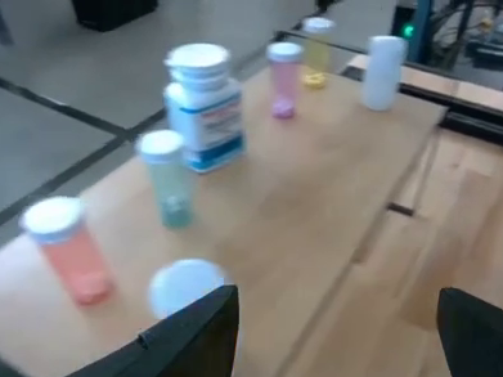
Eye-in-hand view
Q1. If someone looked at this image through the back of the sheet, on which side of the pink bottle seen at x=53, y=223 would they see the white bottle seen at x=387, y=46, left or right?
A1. left

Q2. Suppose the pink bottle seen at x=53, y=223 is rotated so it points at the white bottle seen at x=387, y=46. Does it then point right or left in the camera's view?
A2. right

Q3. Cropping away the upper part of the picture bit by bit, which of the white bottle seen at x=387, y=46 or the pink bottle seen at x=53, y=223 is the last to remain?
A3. the pink bottle

